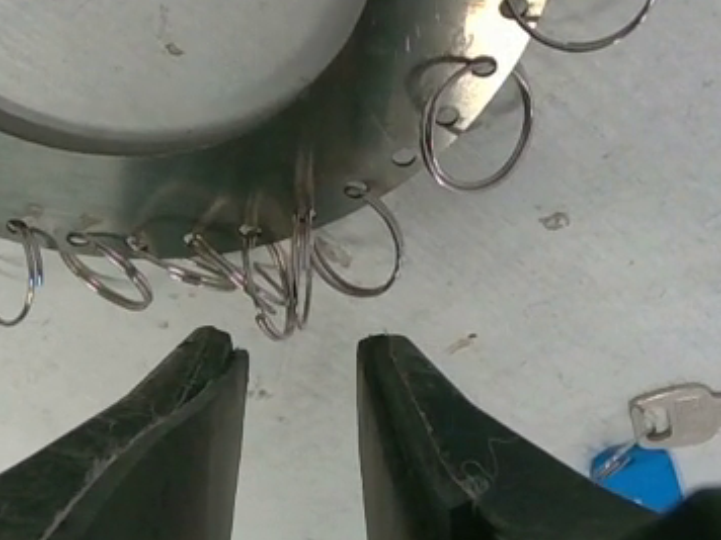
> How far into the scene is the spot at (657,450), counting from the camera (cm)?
about 23.9 centimetres
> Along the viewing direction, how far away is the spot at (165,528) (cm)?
about 7.8 centimetres
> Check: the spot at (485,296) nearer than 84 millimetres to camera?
no
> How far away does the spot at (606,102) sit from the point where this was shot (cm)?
about 15.4 centimetres
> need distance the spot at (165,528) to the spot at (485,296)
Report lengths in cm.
about 12.5 centimetres
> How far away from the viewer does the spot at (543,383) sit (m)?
about 0.217 metres
